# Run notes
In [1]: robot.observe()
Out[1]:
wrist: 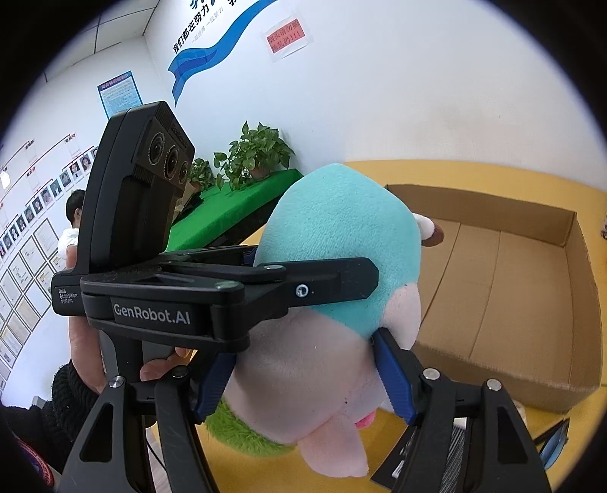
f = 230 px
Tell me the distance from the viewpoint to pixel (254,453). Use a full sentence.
The camera's distance to pixel (254,453) comes out to 9.3 cm.
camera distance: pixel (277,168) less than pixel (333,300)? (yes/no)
no
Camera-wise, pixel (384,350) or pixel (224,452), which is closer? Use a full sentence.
Out of pixel (384,350) and pixel (224,452), closest to the camera is pixel (384,350).
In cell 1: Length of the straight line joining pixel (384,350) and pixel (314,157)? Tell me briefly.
Straight-line distance, pixel (384,350) to pixel (314,157): 125.3 cm.
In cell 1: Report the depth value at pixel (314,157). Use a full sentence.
In camera coordinates, pixel (314,157) has a depth of 118.5 cm.
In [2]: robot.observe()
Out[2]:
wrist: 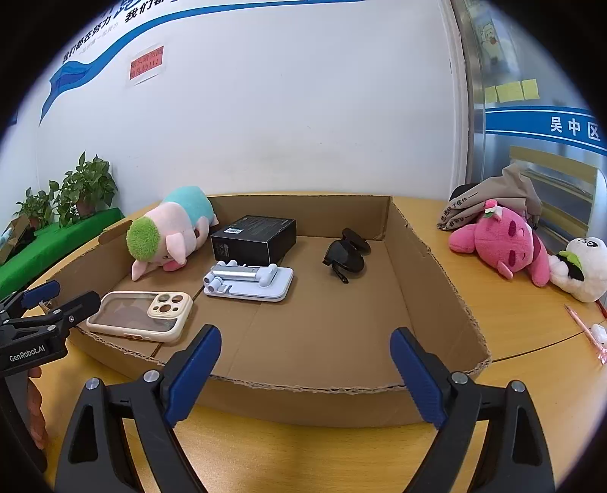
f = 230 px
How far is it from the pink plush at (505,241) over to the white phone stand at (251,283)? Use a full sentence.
distance from the pink plush at (505,241) to the white phone stand at (251,283) is roughly 39.9 cm
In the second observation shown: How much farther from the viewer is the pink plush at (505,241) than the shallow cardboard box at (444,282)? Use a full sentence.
The pink plush at (505,241) is more remote from the camera than the shallow cardboard box at (444,282) by 11.9 cm.
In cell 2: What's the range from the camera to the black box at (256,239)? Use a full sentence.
The estimated depth of the black box at (256,239) from the camera is 31.1 cm.
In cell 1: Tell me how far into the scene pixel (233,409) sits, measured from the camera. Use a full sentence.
Measured from the camera, pixel (233,409) is 10.4 cm away.
